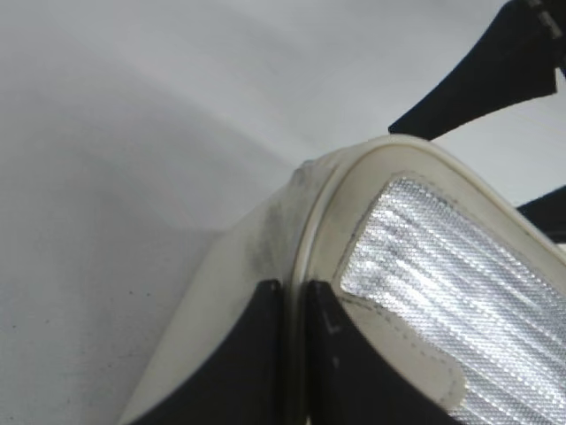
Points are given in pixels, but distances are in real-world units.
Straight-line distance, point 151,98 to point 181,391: 24.0 centimetres.
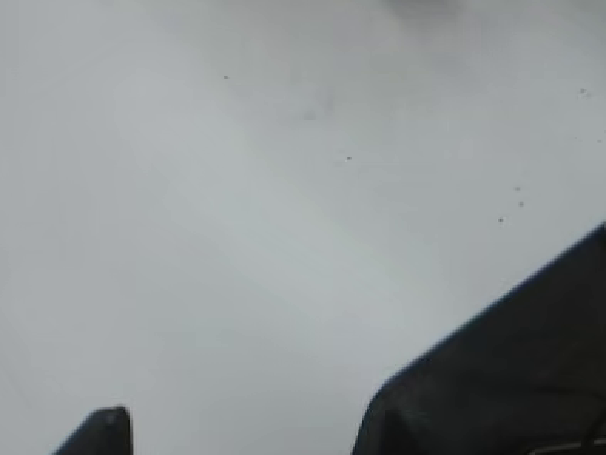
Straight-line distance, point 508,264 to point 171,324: 17.0 centimetres.
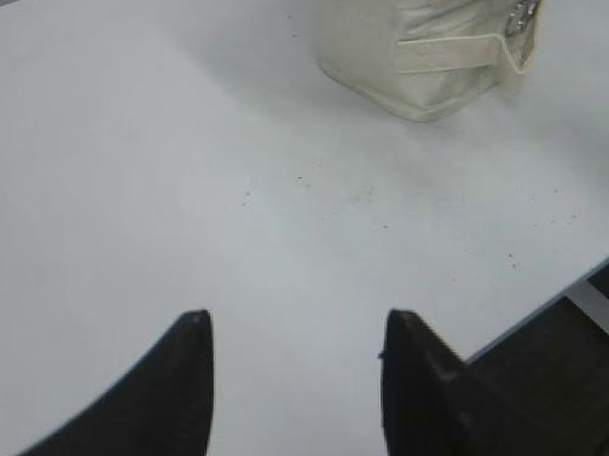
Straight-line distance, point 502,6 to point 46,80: 39.2 centimetres.
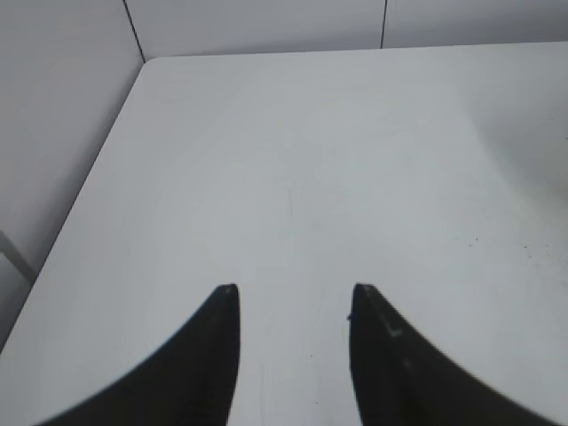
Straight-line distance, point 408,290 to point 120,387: 35.8 centimetres.
